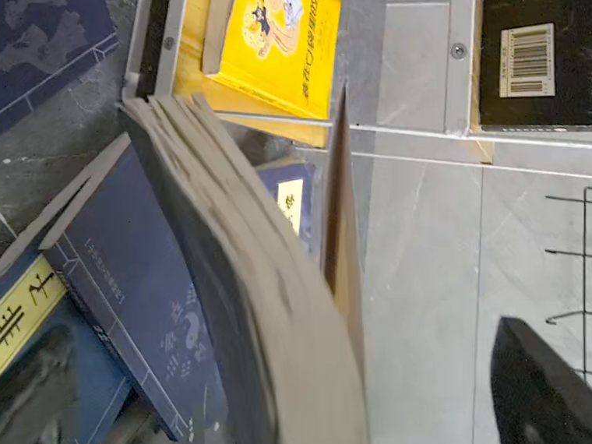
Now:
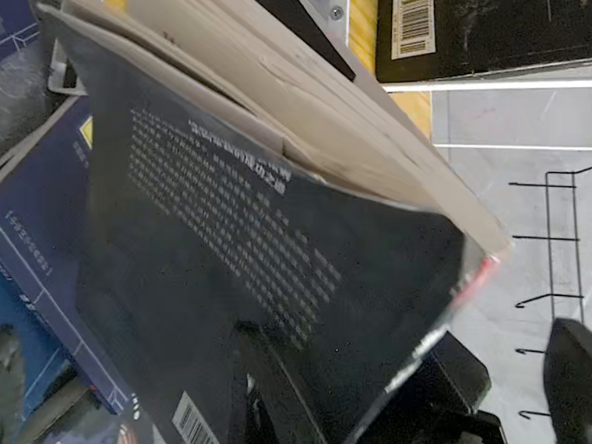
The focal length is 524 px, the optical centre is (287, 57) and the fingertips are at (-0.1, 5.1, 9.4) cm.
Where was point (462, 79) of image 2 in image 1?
[581, 128]
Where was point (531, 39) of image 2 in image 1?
out of view
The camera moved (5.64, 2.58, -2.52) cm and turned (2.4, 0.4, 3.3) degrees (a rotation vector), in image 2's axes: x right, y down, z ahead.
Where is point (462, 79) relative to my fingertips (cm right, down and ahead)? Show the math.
Match in image 1: (581, 128)
Lens distortion: small
Without the rotation = (581, 128) rotated by (-2.4, -0.4, -3.3) degrees = (582, 133)
Parallax in x = 582 - 462 = 120 px
Pixels from centre = 582 - 287 = 295 px
Depth = (focal length × move right - pixels from centre × move ahead) / parallax = (524 × 5.64 - 295 × (-2.52)) / 120 = (2955.36 - (-743.4)) / 120 = 3698.76 / 120 = 30.8 cm
Right of the camera = (x - centre x) × depth / focal length = (462 - 287) × 30.8 / 524 = 10.3 cm
Down from the camera = (y - centre y) × depth / focal length = (79 - 57) × 30.8 / 524 = 1.3 cm
Offset = (right, down, depth) - fingertips = (10.3, 1.3, 30.8) - (-0.1, 5.1, 9.4) = (10.4, -3.8, 21.4) cm
Would closing now pinch that exact spot? no
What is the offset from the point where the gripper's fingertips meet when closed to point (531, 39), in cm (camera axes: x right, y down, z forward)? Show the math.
Match in image 1: out of view, so can't triangulate
Depth ≈ 27.3 cm
Right of the camera = (x - centre x) × depth / focal length = (531 - 287) × 27.3 / 524 = 12.7 cm
Down from the camera = (y - centre y) × depth / focal length = (39 - 57) × 27.3 / 524 = -0.9 cm
Offset = (right, down, depth) - fingertips = (12.7, -0.9, 27.3) - (-0.1, 5.1, 9.4) = (12.8, -6.0, 17.9) cm
Would closing now pinch that exact spot? no
